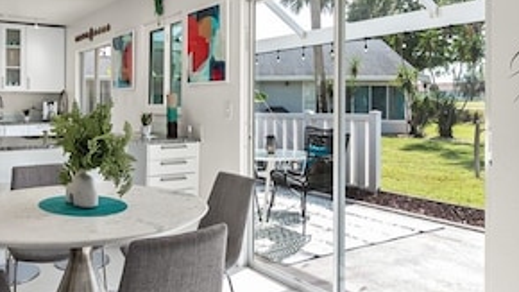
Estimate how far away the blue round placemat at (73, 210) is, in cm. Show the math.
Endpoints: (38, 206), (127, 207)
Real size ≈ 38.0 cm
Size in pixels = √((127 − 38)² + (207 − 206)²) = 89 px
Focal length ≈ 480 px
Depth = focal length × real size / size in pixels = 480 × 38.0 / 89 = 204.9 cm
